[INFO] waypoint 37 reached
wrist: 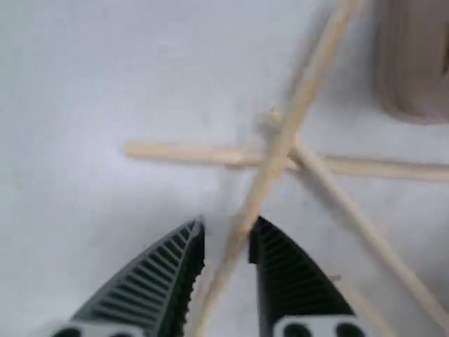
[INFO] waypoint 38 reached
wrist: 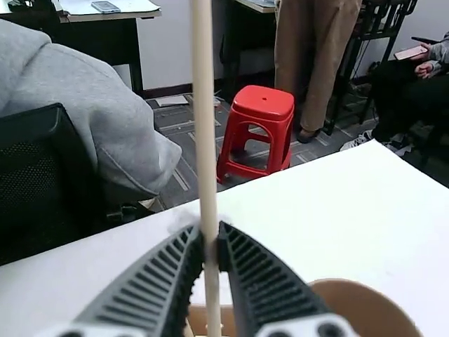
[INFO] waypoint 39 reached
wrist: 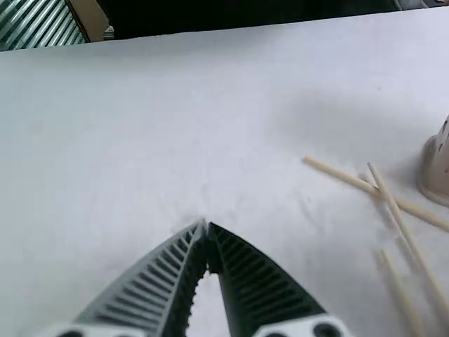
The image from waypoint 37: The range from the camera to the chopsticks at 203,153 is 122mm.
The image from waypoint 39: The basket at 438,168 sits 224mm from the camera.
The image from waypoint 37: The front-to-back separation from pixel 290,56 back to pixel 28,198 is 21mm.
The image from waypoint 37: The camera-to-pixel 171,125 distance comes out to 120mm.
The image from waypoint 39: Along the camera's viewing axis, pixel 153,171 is 281mm out.
